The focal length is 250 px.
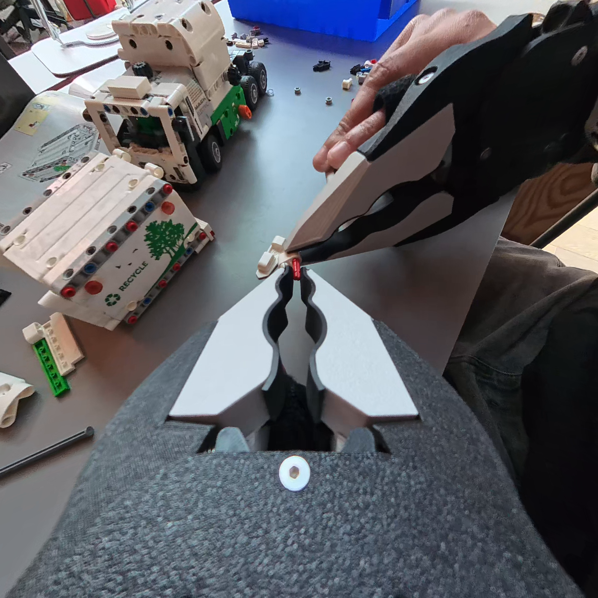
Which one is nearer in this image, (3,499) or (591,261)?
(3,499)

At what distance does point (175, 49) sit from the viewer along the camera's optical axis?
0.625 feet

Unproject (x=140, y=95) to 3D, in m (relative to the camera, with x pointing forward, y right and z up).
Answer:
(0.180, -0.114, 0.146)

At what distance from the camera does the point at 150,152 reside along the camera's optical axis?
205 mm

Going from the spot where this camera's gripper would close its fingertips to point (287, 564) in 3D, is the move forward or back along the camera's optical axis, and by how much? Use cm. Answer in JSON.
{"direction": "back", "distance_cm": 11.3}

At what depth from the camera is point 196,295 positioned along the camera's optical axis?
7.54 inches

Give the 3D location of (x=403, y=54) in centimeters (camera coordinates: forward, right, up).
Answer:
(12.7, 5.3, 12.4)

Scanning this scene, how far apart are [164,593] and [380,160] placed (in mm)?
147

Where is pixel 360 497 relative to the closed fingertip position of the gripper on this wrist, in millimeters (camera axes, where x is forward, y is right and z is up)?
(-106, 11, -51)

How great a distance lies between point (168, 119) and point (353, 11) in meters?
0.349

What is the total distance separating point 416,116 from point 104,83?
23.4 centimetres

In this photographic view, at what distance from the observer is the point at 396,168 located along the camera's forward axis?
122mm

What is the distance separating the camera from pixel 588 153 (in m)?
0.145

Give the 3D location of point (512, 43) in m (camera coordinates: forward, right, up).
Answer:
(0.098, 0.084, 0.100)

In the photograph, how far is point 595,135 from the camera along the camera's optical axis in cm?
12.0

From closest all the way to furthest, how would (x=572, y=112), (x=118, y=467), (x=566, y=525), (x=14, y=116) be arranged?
(x=118, y=467) < (x=572, y=112) < (x=566, y=525) < (x=14, y=116)

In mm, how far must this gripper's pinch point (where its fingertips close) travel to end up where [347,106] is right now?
257

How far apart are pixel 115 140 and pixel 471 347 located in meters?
0.410

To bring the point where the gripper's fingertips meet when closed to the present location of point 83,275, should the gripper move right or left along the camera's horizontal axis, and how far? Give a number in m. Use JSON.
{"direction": "left", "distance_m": 0.119}

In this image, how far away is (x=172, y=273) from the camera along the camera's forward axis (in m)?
0.192

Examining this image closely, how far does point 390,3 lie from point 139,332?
0.474 m

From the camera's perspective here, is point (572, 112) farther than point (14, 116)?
No

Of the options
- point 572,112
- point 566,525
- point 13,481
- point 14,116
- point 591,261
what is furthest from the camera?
point 591,261

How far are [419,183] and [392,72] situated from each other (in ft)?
0.184

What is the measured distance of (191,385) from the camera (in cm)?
7.2

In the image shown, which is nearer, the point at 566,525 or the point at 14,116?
the point at 566,525

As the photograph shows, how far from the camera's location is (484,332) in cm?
30.6
